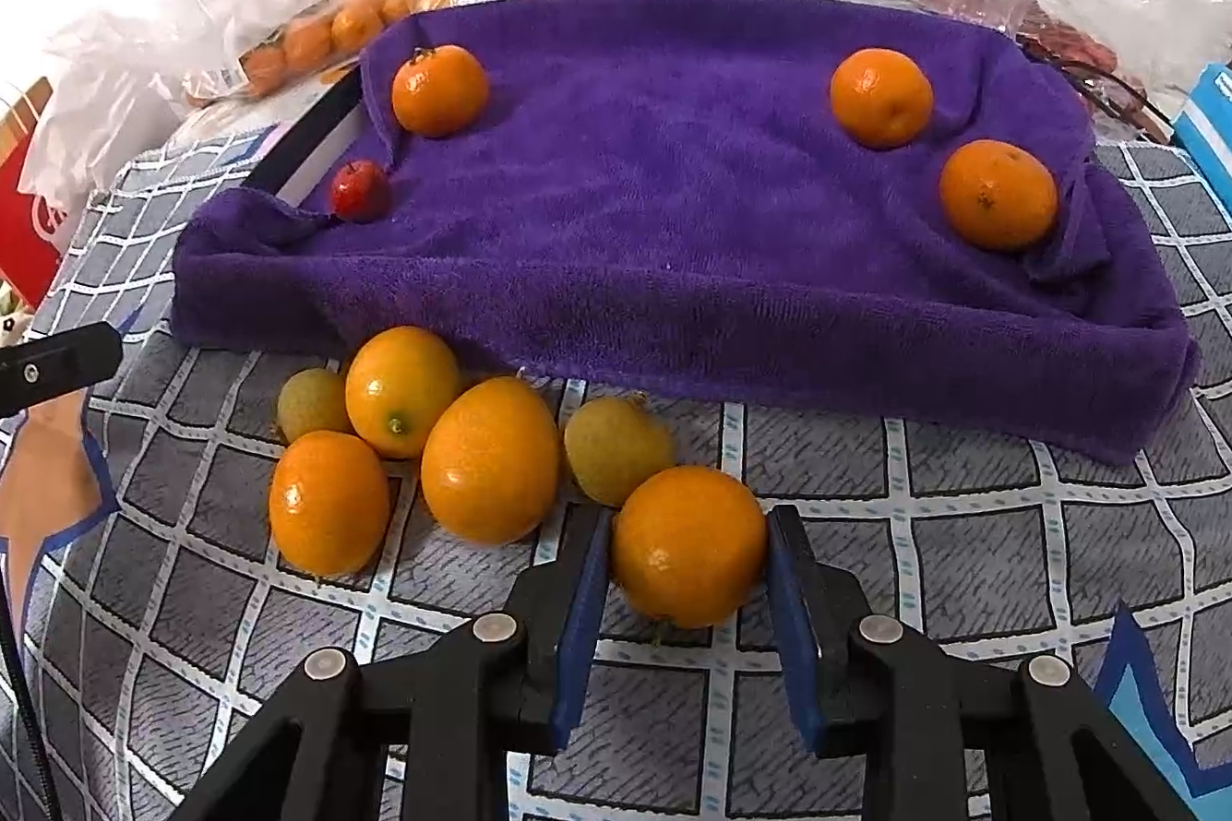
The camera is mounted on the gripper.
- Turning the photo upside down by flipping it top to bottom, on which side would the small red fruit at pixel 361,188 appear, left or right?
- left
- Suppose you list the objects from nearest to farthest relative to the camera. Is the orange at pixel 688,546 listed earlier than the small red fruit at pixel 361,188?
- yes
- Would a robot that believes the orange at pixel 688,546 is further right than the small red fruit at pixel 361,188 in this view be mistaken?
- no
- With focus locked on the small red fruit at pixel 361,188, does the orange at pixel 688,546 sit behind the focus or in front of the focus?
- in front of the focus
